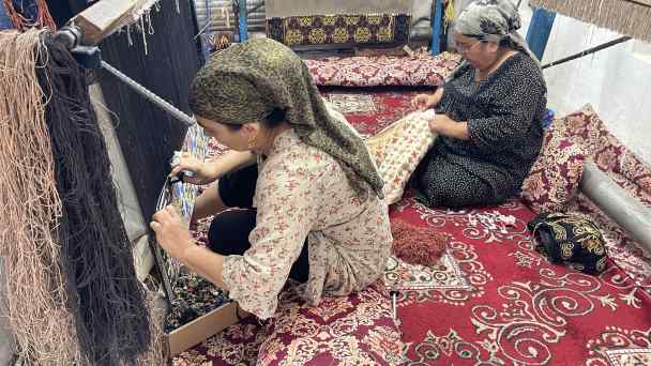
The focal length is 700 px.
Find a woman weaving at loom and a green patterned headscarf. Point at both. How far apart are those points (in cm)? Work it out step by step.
Woman weaving at loom: pixel (282, 187), depth ≈ 213.3 cm
Green patterned headscarf: pixel (284, 90), depth ≈ 207.6 cm
Offset across the image ≈ 29.1 cm
Depth offset = 213.3 − 207.6 = 5.7 cm
Total distance = √(offset across the image² + depth offset²) = √(29.1² + 5.7²) = 29.7 cm
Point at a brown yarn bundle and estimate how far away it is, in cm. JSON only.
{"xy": [417, 243], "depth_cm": 332.4}
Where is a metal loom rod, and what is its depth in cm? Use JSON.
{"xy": [149, 95], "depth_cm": 205.6}
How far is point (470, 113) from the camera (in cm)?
365.7
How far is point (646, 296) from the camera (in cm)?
304.1
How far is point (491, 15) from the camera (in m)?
3.32
